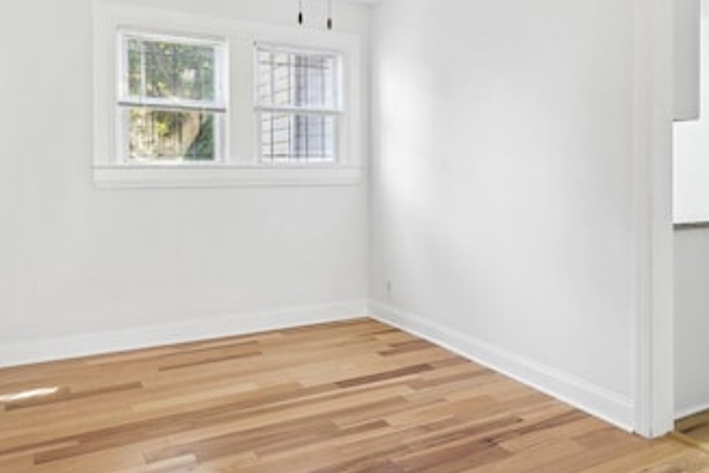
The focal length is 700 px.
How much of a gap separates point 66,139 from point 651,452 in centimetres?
393

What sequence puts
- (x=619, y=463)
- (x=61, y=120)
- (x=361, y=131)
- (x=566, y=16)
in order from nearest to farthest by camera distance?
(x=619, y=463)
(x=566, y=16)
(x=61, y=120)
(x=361, y=131)

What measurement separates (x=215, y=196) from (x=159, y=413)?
5.96 feet

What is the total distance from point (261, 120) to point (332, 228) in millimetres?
1001

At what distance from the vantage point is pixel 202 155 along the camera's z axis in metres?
5.20

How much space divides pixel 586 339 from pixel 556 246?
51 centimetres

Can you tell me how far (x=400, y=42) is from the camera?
5163 millimetres

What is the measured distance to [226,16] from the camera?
512 centimetres

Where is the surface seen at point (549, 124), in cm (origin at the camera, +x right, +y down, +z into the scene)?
(106, -60, 364)

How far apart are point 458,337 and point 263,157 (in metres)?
1.98

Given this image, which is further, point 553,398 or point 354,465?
point 553,398

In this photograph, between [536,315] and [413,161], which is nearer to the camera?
[536,315]

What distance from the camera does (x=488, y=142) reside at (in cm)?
418

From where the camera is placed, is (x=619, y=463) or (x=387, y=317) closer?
(x=619, y=463)

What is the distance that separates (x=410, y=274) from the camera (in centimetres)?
520

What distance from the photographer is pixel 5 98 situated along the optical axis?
15.2 feet

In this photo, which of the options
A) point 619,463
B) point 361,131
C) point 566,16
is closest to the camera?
point 619,463

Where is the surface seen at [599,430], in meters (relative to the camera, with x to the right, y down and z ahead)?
(1.15, 0.91, 3.24)

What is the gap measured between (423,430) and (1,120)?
3216 millimetres

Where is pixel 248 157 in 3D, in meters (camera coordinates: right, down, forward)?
(-0.75, -0.59, 5.27)

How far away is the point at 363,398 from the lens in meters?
3.87

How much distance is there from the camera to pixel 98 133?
4862 mm

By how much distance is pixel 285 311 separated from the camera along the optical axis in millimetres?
5500
